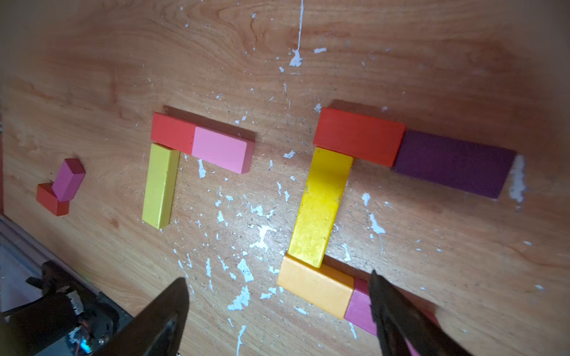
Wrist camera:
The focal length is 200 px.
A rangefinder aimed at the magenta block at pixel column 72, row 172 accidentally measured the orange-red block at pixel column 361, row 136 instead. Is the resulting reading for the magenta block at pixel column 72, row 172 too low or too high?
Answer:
too low
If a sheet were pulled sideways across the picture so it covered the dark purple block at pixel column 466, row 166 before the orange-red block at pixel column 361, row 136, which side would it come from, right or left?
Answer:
right
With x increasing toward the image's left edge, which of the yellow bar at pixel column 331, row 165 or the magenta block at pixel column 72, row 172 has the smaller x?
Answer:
the yellow bar
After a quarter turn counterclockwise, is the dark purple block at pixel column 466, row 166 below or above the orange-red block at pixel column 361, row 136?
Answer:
above
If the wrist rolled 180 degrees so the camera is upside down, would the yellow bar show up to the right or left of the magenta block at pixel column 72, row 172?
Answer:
left
